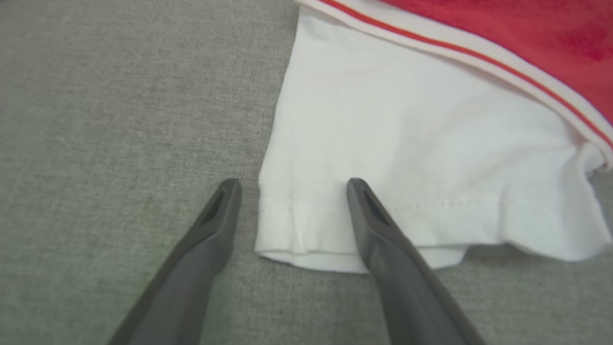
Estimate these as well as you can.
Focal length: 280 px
Of the white sleeve @ <411, 154> and the point at <111, 20>, the lower depth value goes to the white sleeve @ <411, 154>.
Of the point at <9, 16> and the point at <16, 147>, the lower depth value goes to the point at <16, 147>.
Of the point at <531, 152> and the point at <432, 17>, the lower depth value goes to the point at <531, 152>.
